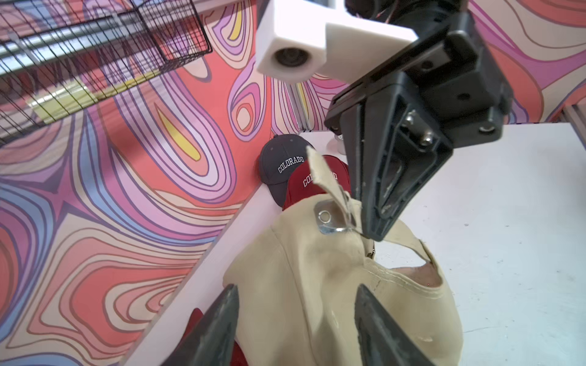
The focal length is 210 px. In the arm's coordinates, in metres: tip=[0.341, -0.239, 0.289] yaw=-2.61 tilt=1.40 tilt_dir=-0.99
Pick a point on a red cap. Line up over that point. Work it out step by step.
Red cap: at (296, 191)
Where the gripper would land: below the image
Error right in the image ≈ -0.058 m
Error up in the image ≈ 0.321 m
Image right, in the arm's axes = (cos(yaw), sin(yaw)) = (cos(-2.61), sin(-2.61)) = (-0.862, -0.507)
Image up, in the arm's axes = (-sin(yaw), cos(yaw)) = (0.507, -0.862)
Move = error right × image right + error up × image up = -0.058 × (-0.862, -0.507) + 0.321 × (0.507, -0.862) = (0.213, -0.247) m
Goal = tip + move = (0.341, -0.239) + (0.213, -0.247) = (0.554, -0.486) m
Length of the move = √(0.213² + (-0.247)²) = 0.326 m
Lined up before the move (within 0.02 m)? 0.326 ≥ 0.02, so no
